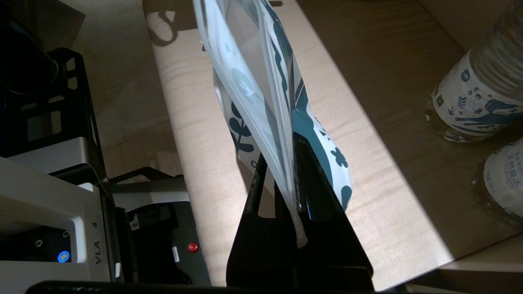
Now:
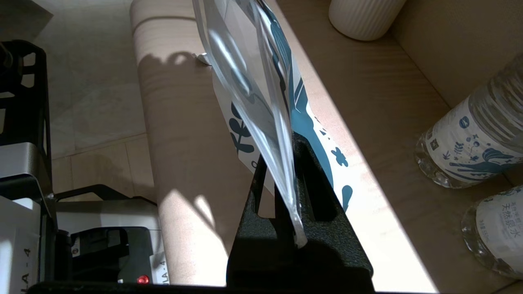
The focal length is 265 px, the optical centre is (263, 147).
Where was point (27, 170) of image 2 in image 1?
[84, 160]
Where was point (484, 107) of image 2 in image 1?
[483, 58]
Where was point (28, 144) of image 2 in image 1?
[81, 138]
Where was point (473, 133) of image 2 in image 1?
[474, 86]
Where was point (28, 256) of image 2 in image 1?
[96, 228]
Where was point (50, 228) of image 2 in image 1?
[109, 205]
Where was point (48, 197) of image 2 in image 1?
[104, 181]
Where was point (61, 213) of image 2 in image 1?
[118, 194]
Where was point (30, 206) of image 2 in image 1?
[91, 189]
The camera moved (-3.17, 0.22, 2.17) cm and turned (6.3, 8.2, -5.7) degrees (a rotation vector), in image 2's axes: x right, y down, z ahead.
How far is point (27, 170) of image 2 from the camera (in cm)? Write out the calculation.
Same point in image 1: (84, 160)
Lens distortion: small
Corrected for the turn = (84, 160) rotated by (-6.3, -8.2, 5.7) degrees = (18, 171)
Parallax in x = 18 - 27 = -9 px, too small to triangulate
Depth: about 35.3 cm
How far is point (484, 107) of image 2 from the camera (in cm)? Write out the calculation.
Same point in image 1: (483, 58)
Lens distortion: small
Corrected for the turn = (483, 58) rotated by (-6.3, -8.2, 5.7) degrees = (426, 114)
Parallax in x = 426 - 484 = -58 px
Pixels from centre = 426 - 263 = 163 px
Depth = (focal length * move right - pixels from centre * move ahead) / parallax = (265 * (-3.17) - 163 * 2.17) / (-58) = (-840.05 - 353.71) / (-58) = -1193.76 / (-58) = 20.6 cm
